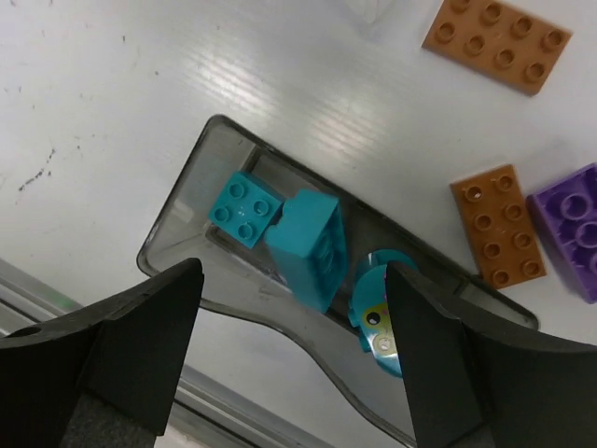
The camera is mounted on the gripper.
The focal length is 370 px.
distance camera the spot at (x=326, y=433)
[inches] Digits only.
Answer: 9.3
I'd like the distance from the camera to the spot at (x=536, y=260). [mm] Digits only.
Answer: 192
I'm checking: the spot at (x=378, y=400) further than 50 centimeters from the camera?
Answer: no
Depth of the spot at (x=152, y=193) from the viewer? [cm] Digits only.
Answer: 22.8
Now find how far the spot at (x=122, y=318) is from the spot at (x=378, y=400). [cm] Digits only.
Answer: 18.5
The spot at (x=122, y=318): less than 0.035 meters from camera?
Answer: no
